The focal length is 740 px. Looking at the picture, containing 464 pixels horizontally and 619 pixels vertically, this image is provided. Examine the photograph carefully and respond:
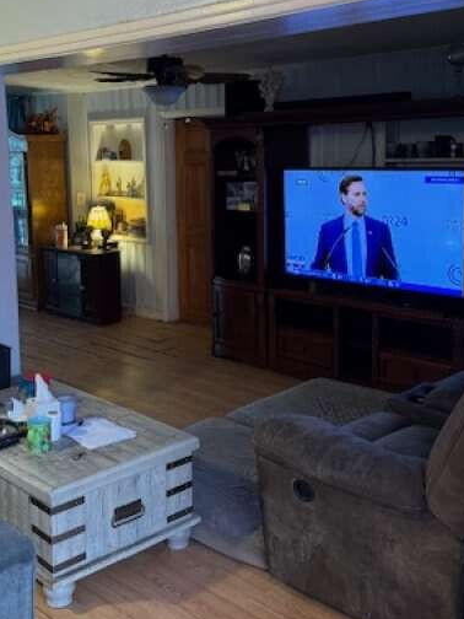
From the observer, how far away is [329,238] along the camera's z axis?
16.5 ft

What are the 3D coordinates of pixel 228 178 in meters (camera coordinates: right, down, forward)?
(-0.02, -0.99, 5.59)

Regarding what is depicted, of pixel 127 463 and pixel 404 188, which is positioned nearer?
pixel 127 463

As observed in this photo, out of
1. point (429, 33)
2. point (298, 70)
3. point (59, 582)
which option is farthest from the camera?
point (298, 70)

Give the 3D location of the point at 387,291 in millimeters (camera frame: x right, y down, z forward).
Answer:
(1003, -121, 4878)

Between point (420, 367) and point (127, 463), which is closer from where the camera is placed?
point (127, 463)

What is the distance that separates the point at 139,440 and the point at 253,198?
9.78ft

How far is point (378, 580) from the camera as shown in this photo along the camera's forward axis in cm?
243

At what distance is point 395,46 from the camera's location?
480 centimetres

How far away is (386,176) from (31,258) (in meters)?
4.13

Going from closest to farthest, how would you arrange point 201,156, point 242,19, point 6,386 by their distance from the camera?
1. point 242,19
2. point 6,386
3. point 201,156

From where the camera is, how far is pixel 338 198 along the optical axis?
16.2 ft

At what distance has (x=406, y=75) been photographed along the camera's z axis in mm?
5078

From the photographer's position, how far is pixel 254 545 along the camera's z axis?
297 cm

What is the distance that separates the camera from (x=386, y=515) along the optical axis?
236 cm

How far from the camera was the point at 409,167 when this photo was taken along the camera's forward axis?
4.62 m

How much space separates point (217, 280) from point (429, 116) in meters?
2.00

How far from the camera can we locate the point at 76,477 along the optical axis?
2550mm

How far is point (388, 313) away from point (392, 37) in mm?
1674

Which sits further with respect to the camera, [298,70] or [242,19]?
[298,70]

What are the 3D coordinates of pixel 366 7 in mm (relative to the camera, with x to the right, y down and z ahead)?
(352, -788, 1910)

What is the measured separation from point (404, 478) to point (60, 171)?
6.07 metres

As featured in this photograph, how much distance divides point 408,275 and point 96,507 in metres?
2.72
